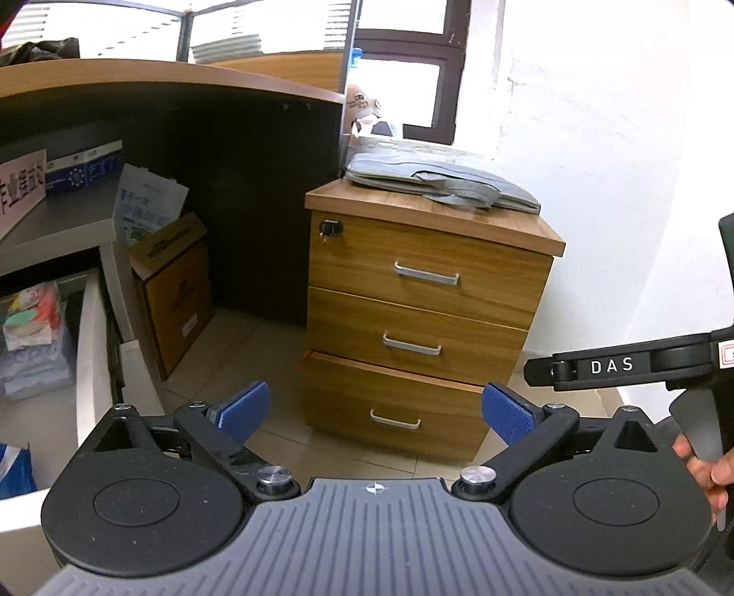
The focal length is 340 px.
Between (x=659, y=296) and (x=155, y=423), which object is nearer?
(x=155, y=423)

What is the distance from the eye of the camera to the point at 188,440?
77 millimetres

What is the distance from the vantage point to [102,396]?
0.652 ft

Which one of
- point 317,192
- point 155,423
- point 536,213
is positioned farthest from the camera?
point 536,213

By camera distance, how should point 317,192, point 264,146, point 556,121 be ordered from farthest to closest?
point 264,146, point 556,121, point 317,192

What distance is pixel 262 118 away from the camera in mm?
840

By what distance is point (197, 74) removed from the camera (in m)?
0.30

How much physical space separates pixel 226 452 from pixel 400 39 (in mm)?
1948

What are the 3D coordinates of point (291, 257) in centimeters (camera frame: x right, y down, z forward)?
(-26.5, -14.6, 103.7)

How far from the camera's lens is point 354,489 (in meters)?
0.06

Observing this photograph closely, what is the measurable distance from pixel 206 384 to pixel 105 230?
724 millimetres

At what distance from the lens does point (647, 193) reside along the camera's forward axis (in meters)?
0.72

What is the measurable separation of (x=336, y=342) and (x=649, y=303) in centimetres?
93.3

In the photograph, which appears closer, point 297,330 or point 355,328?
point 355,328

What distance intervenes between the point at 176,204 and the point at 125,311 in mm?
714

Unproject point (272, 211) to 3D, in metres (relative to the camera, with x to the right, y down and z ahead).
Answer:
(-0.313, -0.280, 0.974)

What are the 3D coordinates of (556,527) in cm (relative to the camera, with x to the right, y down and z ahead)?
(3.1, 3.9, 4.4)

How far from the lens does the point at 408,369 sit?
2.071 feet

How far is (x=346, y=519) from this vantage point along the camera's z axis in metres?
0.05

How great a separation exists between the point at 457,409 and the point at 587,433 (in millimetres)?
588

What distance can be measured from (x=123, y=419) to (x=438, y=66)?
6.175 feet

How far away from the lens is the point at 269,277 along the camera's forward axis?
108.7cm

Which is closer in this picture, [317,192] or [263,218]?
[317,192]
